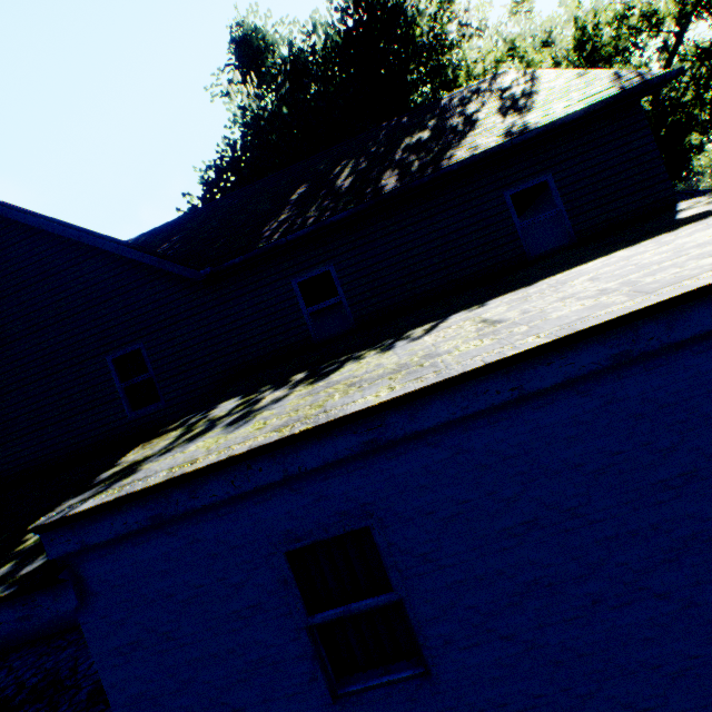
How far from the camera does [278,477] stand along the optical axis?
10.2 feet

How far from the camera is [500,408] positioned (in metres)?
2.96

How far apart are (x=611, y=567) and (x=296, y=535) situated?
264 cm

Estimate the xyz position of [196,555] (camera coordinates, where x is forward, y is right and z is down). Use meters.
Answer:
(3.29, -1.48, 1.85)

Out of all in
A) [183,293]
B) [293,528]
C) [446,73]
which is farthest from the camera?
[446,73]

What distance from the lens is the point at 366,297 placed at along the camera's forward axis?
803 centimetres

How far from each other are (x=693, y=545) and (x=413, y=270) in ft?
20.5

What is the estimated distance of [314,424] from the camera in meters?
3.01

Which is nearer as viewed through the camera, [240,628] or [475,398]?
[475,398]

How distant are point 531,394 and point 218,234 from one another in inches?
378

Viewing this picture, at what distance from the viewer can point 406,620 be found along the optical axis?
315 centimetres

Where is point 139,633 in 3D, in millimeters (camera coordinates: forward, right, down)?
(3385, -2057, 2639)

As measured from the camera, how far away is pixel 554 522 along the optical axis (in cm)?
295

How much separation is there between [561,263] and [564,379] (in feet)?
12.7

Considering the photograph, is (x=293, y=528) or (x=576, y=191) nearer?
(x=293, y=528)

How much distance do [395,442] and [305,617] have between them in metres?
1.80

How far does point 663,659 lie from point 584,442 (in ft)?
6.14

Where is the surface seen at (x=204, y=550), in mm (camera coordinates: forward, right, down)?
(3285, -1401, 1791)

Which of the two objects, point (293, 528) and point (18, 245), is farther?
point (18, 245)

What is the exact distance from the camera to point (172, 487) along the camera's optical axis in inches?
127

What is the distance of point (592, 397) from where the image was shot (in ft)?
9.45

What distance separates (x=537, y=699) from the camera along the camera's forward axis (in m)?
3.01

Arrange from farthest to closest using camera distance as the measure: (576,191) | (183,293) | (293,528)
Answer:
(183,293) > (576,191) > (293,528)
